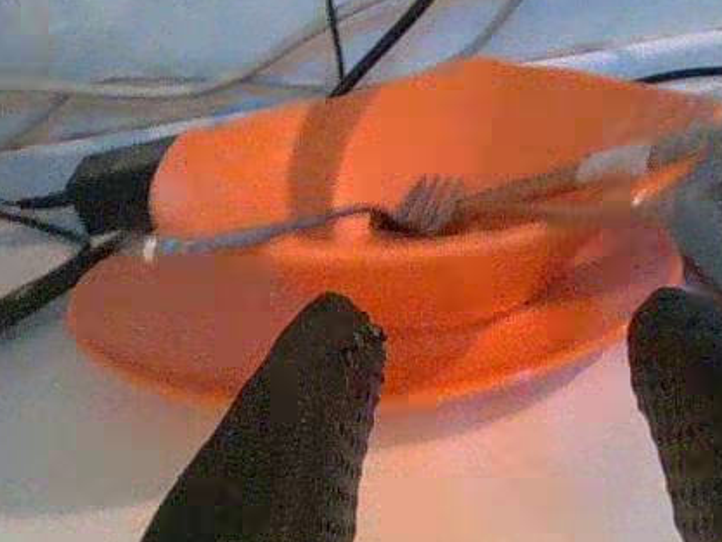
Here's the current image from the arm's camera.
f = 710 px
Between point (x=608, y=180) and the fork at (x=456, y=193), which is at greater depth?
The fork at (x=456, y=193)
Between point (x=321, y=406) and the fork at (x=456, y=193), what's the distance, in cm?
~22.5 cm
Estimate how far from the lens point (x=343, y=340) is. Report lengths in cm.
~9.1 cm
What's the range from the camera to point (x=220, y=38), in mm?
~407 mm
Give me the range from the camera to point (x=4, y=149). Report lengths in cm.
~42.8 cm
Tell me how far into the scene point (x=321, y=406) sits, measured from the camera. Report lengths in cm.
~7.7 cm
